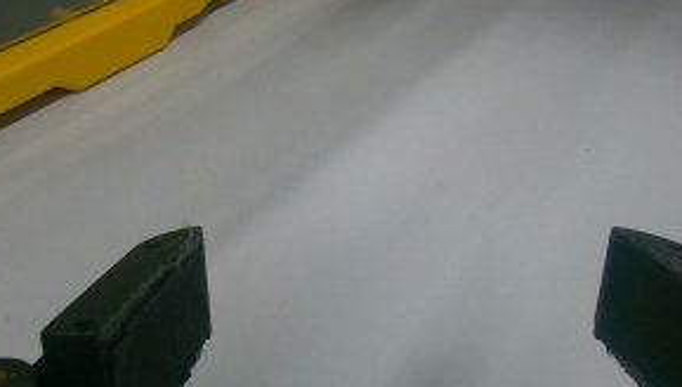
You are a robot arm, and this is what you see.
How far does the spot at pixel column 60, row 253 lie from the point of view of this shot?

19.2cm

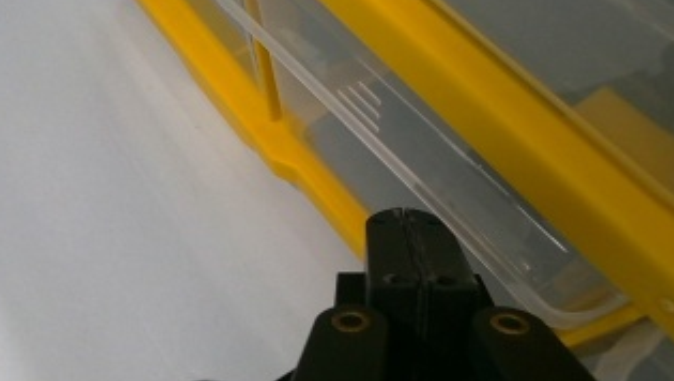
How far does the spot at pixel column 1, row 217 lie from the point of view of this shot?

20.0cm

